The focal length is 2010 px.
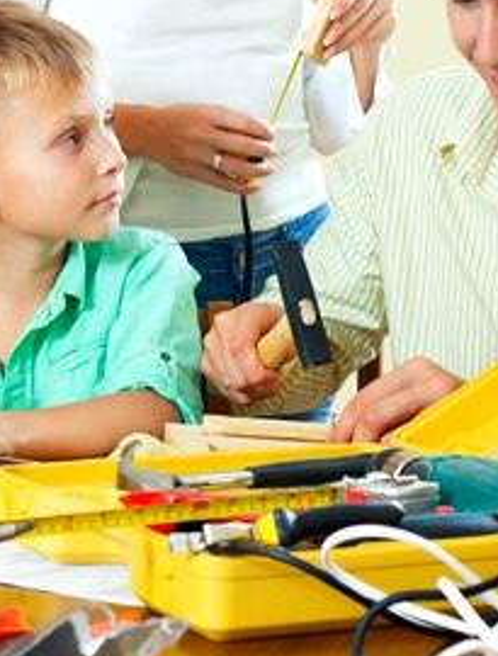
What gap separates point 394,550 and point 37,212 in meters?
1.09

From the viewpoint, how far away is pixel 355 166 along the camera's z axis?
6.85ft

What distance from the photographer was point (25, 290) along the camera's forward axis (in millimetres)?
2134

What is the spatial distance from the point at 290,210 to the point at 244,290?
14 cm

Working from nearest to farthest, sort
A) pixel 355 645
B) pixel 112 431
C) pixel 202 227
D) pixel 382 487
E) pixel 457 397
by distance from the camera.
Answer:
pixel 355 645 < pixel 382 487 < pixel 457 397 < pixel 112 431 < pixel 202 227

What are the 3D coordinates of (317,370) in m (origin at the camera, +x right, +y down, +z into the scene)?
(0.07, 0.04, 1.97)

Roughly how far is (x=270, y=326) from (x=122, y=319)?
0.29 metres

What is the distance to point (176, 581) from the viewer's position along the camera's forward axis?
1.12 meters

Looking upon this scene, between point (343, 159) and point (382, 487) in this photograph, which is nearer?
point (382, 487)

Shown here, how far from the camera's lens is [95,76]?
219cm

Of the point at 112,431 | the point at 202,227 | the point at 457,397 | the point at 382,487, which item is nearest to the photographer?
the point at 382,487

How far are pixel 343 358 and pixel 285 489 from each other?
82 cm

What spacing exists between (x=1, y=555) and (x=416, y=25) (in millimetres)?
3553

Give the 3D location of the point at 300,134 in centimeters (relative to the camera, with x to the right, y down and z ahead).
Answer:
(7, -26, 269)

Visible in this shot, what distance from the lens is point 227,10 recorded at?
8.40 ft

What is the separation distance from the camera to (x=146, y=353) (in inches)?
79.4

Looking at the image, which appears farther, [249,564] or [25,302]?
[25,302]

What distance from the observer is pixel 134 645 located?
35.4 inches

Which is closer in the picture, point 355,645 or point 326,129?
point 355,645

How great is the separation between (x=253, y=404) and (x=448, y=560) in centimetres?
98

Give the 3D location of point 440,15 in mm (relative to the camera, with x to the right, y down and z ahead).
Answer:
(450, -730, 4688)

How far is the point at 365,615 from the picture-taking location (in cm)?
101

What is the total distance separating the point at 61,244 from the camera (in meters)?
2.18
